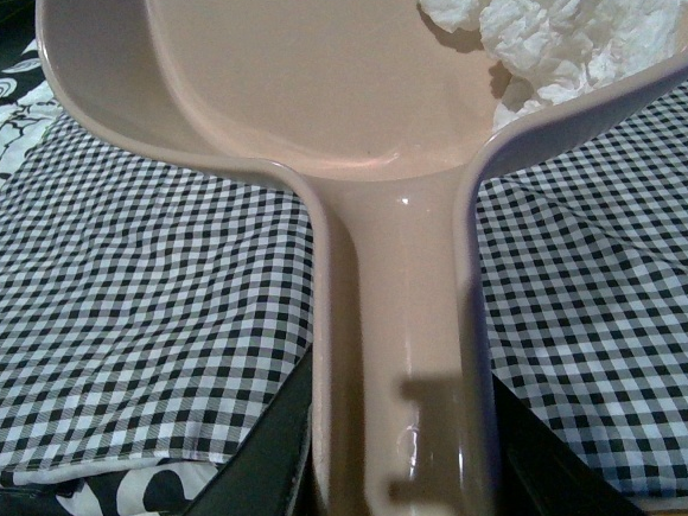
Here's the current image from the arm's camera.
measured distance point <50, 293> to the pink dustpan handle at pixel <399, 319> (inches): 22
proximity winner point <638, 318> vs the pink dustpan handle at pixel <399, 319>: pink dustpan handle at pixel <399, 319>
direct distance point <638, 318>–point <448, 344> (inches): 18
